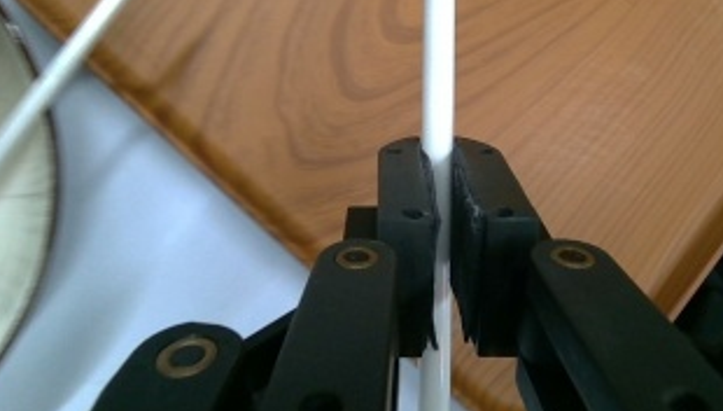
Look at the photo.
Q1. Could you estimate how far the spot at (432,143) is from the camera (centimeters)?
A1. 10.7 centimeters

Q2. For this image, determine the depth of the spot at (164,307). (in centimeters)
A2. 17.7 centimeters

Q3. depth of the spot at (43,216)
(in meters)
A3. 0.152 meters

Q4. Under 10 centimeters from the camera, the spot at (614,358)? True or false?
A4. true

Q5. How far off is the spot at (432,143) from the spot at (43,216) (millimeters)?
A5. 117 millimeters

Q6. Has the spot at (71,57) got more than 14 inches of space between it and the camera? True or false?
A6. false

